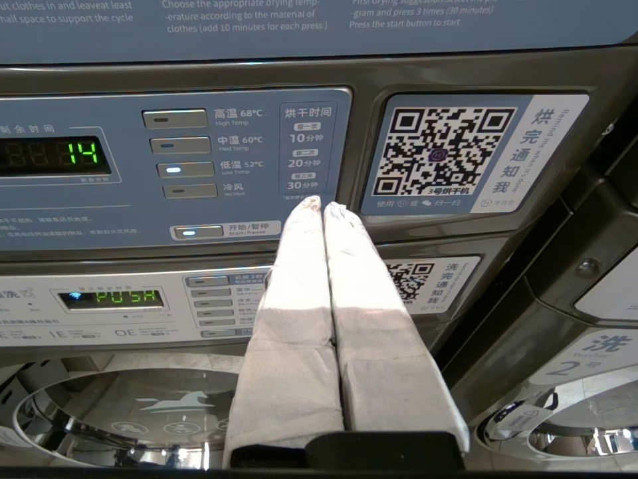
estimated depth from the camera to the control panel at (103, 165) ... 20 centimetres
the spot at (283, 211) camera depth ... 25 centimetres
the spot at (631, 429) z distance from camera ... 79 centimetres
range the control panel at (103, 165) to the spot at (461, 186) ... 20 centimetres
